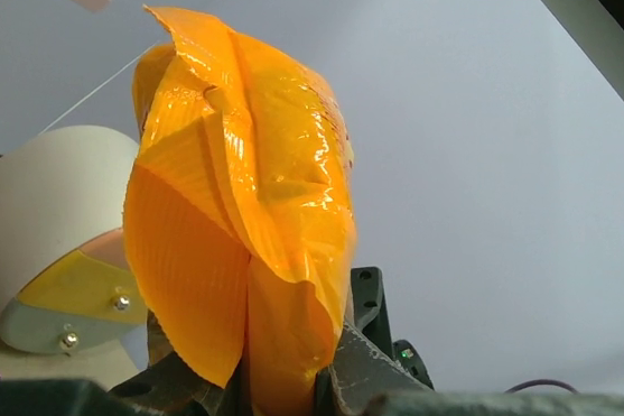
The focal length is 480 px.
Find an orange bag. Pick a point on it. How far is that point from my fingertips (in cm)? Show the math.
Where the fingertips would meet: pixel (288, 293), depth ~ 14.8 cm
Orange bag: pixel (239, 230), depth ~ 7.6 cm
Ahead = object depth - fingertip depth = 7.6 - 14.8 = -7.2 cm
Right of the fingertips ~ -0.4 cm
Down from the fingertips ~ -2.2 cm
Distance = sqrt(ahead**2 + right**2 + down**2) = sqrt((-7.2)**2 + (-0.4)**2 + (-2.2)**2) = 7.5 cm
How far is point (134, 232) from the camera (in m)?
0.08
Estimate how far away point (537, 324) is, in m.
0.80
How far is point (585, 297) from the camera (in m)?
0.80
